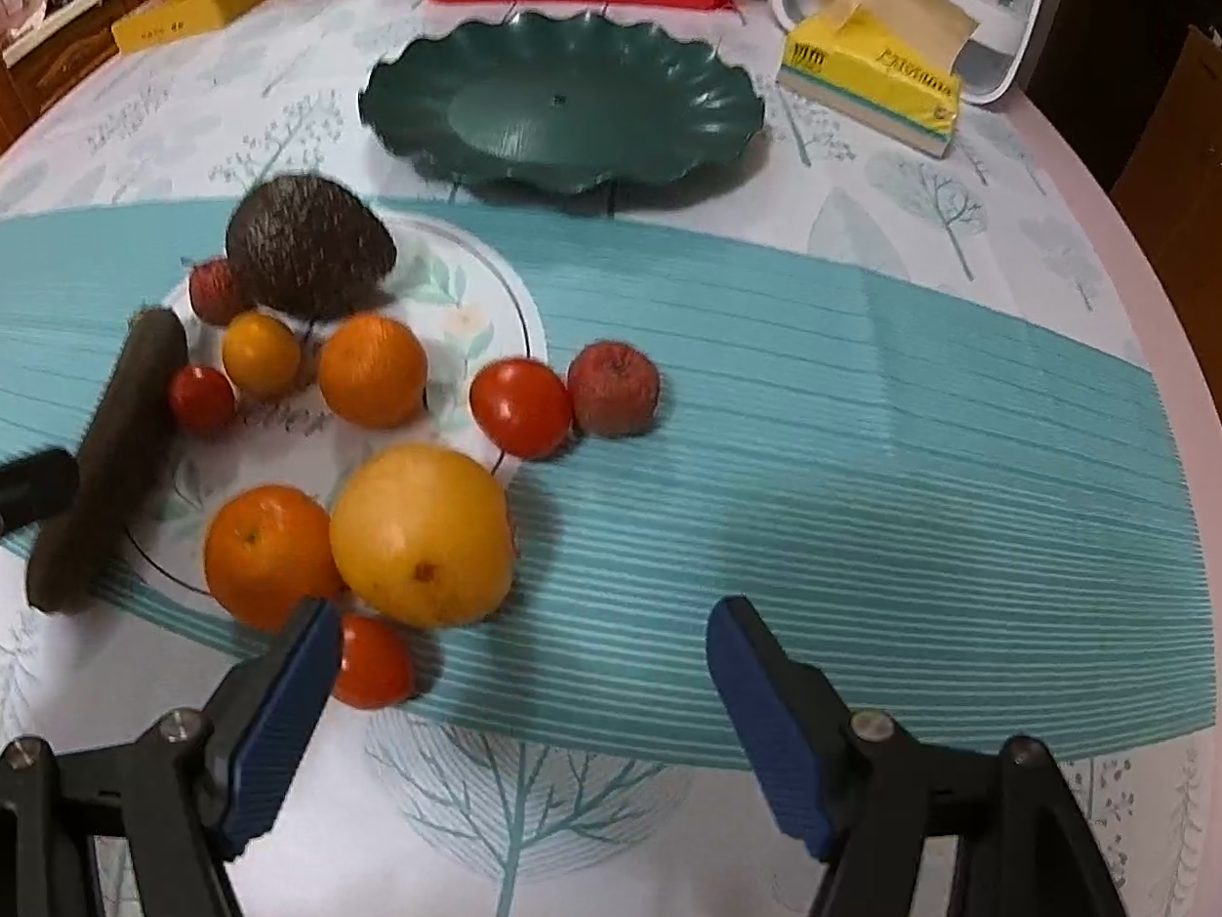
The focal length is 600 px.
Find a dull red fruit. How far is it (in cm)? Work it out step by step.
Location: (611, 388)
Opposite edges: (613, 340), (613, 437)
Apparent size = 437 - 340 = 97 px
True size: about 3.3 cm
Distance = focal length * true size / apparent size = 600 * 3.3 / 97 = 20.4 cm
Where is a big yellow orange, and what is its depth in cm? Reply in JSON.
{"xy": [423, 532], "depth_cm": 14.8}
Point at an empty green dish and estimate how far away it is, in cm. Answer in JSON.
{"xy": [708, 135], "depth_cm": 29.1}
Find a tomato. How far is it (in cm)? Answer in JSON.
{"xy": [374, 661], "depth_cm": 15.4}
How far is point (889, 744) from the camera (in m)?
0.066
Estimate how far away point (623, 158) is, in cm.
29.0
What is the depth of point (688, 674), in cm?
17.1
